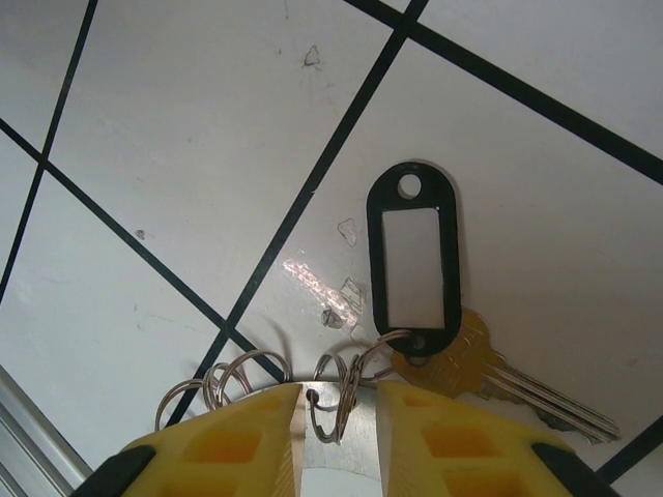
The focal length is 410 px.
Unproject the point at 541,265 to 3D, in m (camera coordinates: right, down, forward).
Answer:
(0.048, 0.003, 0.094)

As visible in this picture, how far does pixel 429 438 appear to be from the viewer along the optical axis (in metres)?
0.069

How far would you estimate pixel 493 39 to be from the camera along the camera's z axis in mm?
91

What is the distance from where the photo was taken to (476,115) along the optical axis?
0.311ft

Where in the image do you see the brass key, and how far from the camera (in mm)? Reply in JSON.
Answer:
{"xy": [497, 383], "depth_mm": 100}

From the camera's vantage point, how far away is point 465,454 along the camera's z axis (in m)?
0.073

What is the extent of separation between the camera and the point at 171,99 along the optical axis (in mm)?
127

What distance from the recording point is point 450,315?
0.101 meters

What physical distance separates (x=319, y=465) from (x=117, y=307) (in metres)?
0.091

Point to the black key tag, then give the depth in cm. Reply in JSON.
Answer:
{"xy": [414, 259], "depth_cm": 10.4}

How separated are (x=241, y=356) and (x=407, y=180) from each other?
0.232 ft

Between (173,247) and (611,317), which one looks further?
(173,247)

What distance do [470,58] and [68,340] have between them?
0.174 metres

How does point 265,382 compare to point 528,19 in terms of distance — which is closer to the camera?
point 528,19

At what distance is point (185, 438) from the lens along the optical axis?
2.63 inches

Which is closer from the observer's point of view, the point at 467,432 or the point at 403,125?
the point at 467,432

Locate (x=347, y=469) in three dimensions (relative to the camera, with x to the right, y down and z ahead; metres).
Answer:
(0.005, 0.065, 0.121)

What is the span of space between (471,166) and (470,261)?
0.075 ft

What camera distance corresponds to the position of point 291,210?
117 millimetres
